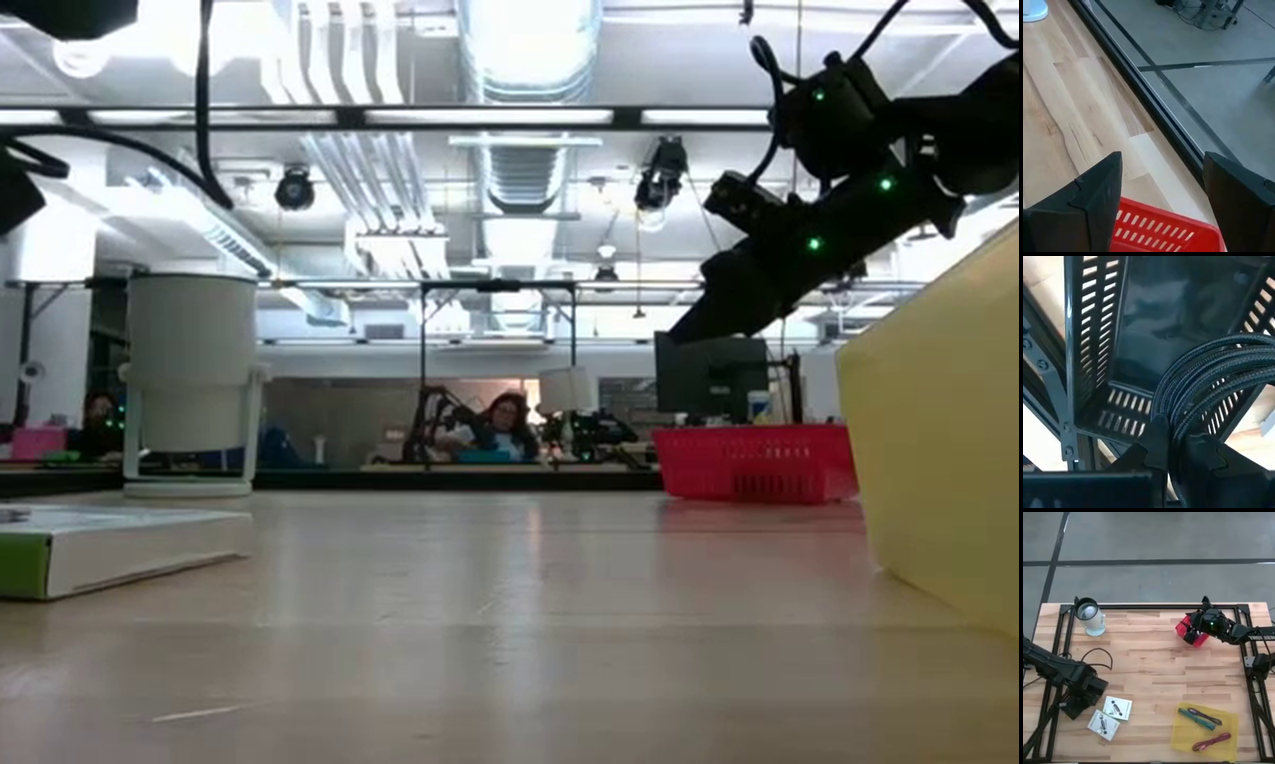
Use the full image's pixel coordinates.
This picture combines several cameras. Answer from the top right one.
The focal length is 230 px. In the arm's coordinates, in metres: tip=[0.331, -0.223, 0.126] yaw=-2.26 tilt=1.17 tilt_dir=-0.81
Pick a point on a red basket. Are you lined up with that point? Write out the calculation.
Red basket: pixel (1161, 227)
Spot straight below the gripper: (1112, 251)
Gap right in the image ≈ 0.031 m
Gap up in the image ≈ 0.009 m
Image right, in the arm's axes = (cos(yaw), sin(yaw)) = (cos(-2.26), sin(-2.26)) = (-0.636, -0.772)
Image up, in the arm's axes = (-sin(yaw), cos(yaw)) = (0.772, -0.636)
Move = gap right · image right + gap up · image up = 0.031 · (-0.636, -0.772) + 0.009 · (0.772, -0.636) = (-0.013, -0.030) m
New position = tip + move = (0.331, -0.223) + (-0.013, -0.030) = (0.318, -0.253) m
Length of the move = √((-0.013)² + (-0.030)²) = 0.033 m
Lined up (within 0.02 m)? 0.033 ≥ 0.02, so no
